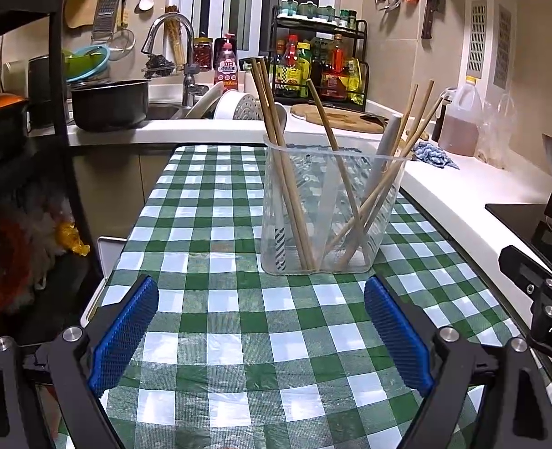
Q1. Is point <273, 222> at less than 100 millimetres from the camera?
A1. No.

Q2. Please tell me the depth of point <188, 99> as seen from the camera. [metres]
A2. Point <188, 99> sits about 0.959 metres away.

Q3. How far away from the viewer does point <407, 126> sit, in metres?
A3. The depth is 0.806 metres.

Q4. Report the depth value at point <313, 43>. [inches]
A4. Its depth is about 38.8 inches.

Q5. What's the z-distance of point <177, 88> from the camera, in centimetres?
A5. The depth is 99.2 centimetres.

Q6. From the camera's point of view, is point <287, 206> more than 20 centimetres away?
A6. Yes.

